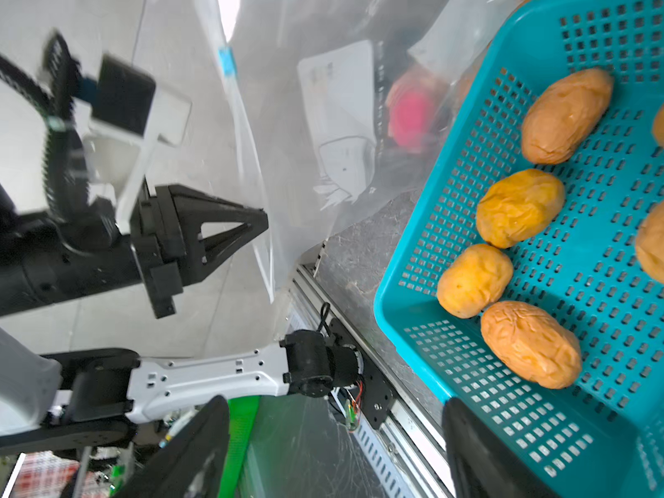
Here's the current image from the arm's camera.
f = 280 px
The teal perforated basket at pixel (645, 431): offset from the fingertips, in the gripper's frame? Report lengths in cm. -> 24.0 centimeters right; 12.9 centimeters down; 7.6 centimeters forward
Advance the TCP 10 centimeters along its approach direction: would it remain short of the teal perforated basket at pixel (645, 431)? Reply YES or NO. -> NO
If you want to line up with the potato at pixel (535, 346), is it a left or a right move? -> right
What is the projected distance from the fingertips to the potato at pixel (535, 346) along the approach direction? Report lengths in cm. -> 12.9 centimeters
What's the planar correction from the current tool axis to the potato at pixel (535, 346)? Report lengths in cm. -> 17.6 centimeters right; 9.9 centimeters down
